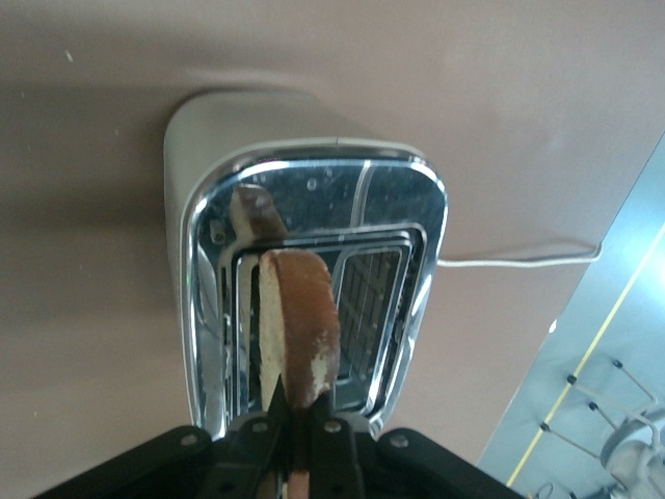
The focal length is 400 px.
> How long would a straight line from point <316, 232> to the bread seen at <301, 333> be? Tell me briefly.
Best guess: 0.086m.
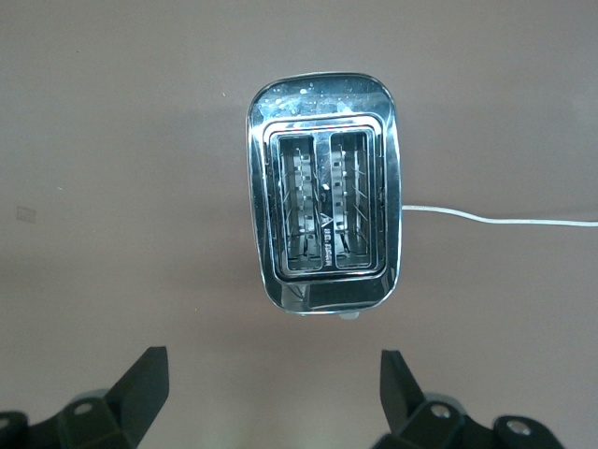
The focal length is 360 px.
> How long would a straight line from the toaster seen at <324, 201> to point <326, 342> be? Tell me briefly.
Best guess: 0.310m.
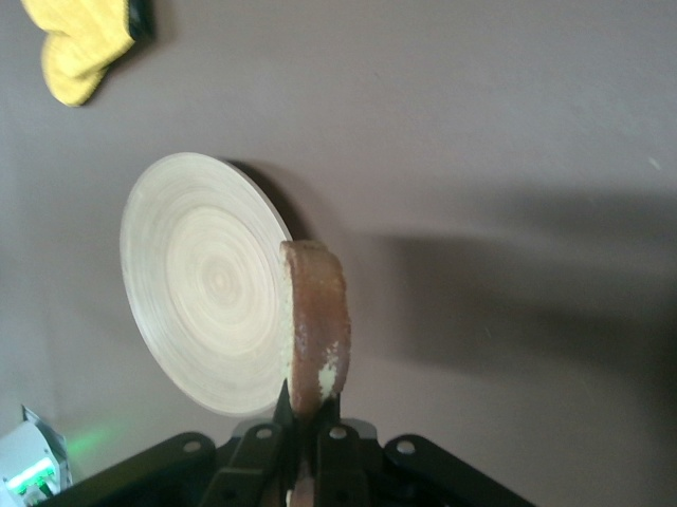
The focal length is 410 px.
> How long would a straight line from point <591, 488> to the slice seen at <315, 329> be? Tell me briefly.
Best guess: 0.327m.
